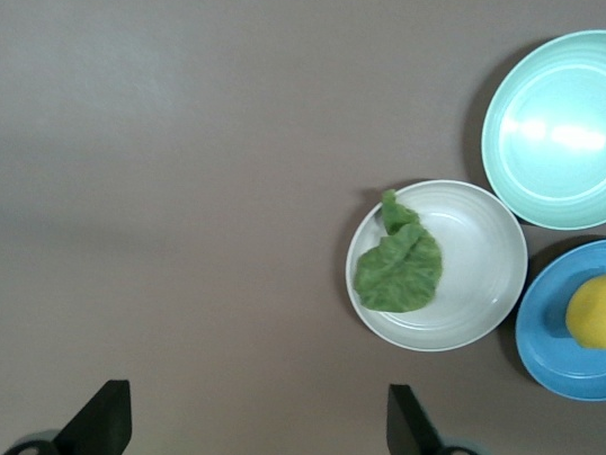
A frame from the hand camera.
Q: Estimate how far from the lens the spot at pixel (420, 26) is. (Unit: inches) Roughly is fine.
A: about 18 in
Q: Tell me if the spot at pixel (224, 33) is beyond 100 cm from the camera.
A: nope
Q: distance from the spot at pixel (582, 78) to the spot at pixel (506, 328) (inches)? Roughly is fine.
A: about 11 in
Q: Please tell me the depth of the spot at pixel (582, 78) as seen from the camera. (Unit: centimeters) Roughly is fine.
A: about 46 cm
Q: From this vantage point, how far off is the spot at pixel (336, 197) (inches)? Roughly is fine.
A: about 19 in
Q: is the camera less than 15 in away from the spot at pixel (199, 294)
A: nope
